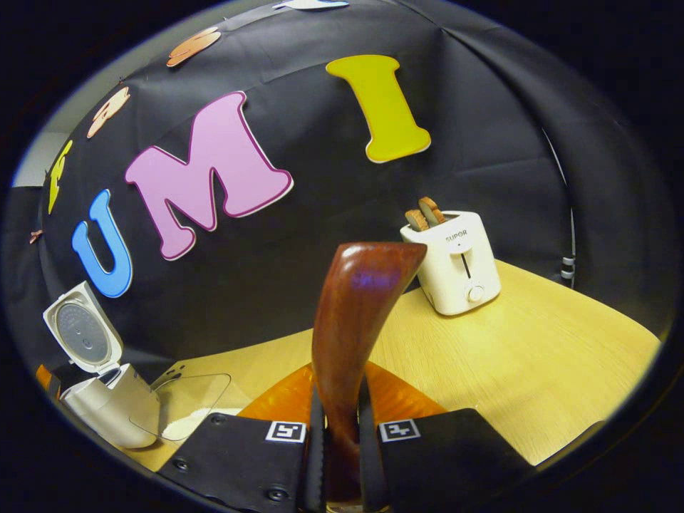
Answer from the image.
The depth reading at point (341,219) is 46.7 cm.
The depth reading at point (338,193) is 44.2 cm.
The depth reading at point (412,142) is 41.0 cm.
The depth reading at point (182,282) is 45.9 cm.
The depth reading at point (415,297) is 49.9 cm.
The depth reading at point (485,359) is 22.9 cm.
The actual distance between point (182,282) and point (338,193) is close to 44.0 cm.
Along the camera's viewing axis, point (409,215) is 43.1 cm out.
